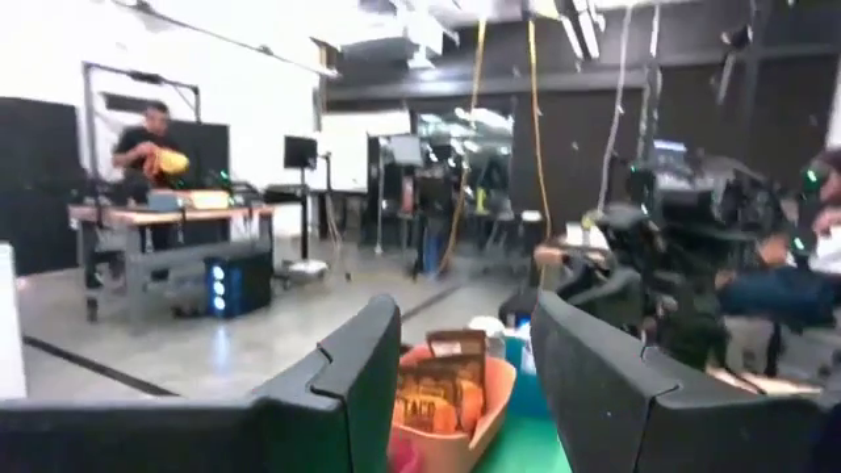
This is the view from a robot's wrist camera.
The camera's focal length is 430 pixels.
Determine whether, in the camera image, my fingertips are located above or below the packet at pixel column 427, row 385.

Above.

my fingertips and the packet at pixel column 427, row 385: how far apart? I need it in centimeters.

About 40.5 cm.

